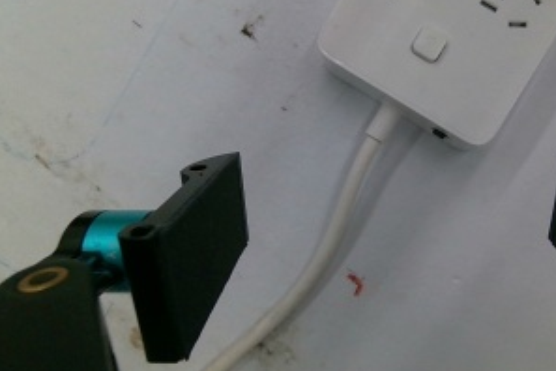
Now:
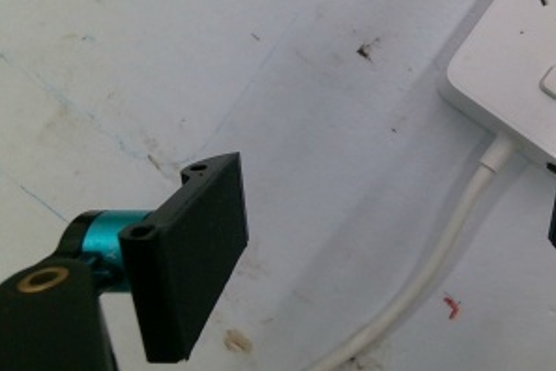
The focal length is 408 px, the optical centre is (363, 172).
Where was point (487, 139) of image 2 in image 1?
[375, 109]
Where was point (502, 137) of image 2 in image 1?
[386, 106]
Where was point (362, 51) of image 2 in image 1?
[246, 30]
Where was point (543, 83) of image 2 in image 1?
[414, 46]
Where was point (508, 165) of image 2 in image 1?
[395, 134]
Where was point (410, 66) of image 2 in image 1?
[296, 42]
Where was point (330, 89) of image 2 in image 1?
[217, 71]
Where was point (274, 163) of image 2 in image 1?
[166, 153]
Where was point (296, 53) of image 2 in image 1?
[180, 37]
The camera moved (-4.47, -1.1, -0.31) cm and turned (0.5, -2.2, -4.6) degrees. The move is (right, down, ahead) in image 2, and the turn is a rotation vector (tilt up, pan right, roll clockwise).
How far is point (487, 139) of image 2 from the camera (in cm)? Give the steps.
In image 1: (375, 109)
Lens distortion: small
With the camera's turn undone = (375, 109) rotated by (-0.5, 2.2, 4.6) degrees = (396, 114)
Parallax in x = 396 - 487 = -91 px
Pixels from centre = 396 - 363 = 33 px
Depth = (focal length * move right - pixels from centre * move ahead) / parallax = (408 * (-4.47) - 33 * (-0.31)) / (-91) = (-1823.76 - (-10.23)) / (-91) = -1813.53 / (-91) = 19.9 cm
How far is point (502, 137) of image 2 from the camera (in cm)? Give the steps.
In image 1: (386, 106)
Lens distortion: small
With the camera's turn undone = (386, 106) rotated by (-0.5, 2.2, 4.6) degrees = (407, 112)
Parallax in x = 407 - 502 = -95 px
Pixels from centre = 407 - 363 = 44 px
Depth = (focal length * move right - pixels from centre * move ahead) / parallax = (408 * (-4.47) - 44 * (-0.31)) / (-95) = (-1823.76 - (-13.64)) / (-95) = -1810.12 / (-95) = 19.1 cm
